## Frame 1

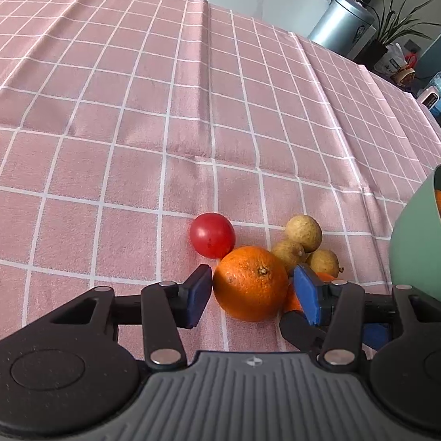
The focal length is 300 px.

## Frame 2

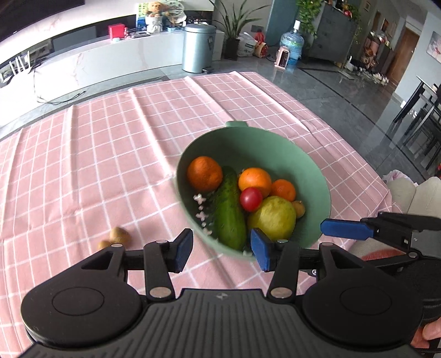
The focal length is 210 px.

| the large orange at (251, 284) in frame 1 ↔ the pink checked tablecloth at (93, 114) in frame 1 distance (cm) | 17.1 |
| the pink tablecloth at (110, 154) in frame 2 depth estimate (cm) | 33.1 |
